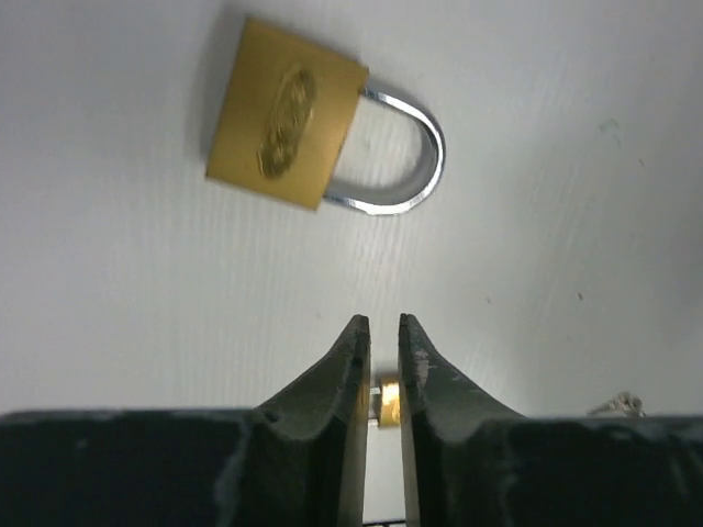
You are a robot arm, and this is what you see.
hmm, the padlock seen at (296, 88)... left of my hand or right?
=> Left
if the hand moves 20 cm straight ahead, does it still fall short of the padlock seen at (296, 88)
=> No
